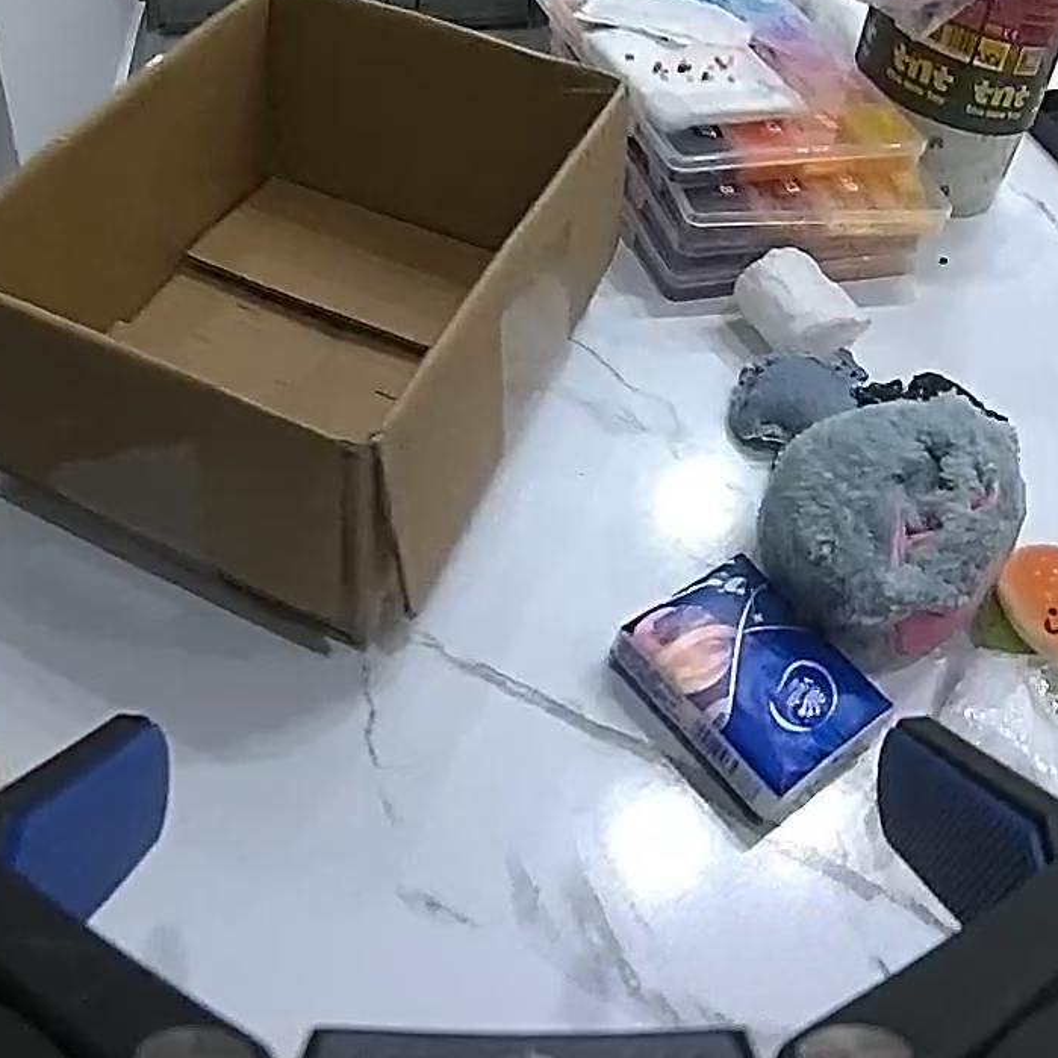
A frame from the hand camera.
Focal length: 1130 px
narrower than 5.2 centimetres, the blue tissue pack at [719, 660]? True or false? false
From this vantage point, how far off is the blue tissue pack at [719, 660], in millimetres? roughly 326 millimetres
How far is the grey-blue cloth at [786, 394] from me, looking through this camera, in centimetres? roughly 41.2 centimetres
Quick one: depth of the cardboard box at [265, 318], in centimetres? roughly 42.5 centimetres
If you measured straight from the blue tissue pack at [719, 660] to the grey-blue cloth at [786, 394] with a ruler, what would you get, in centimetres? roughly 12.6 centimetres
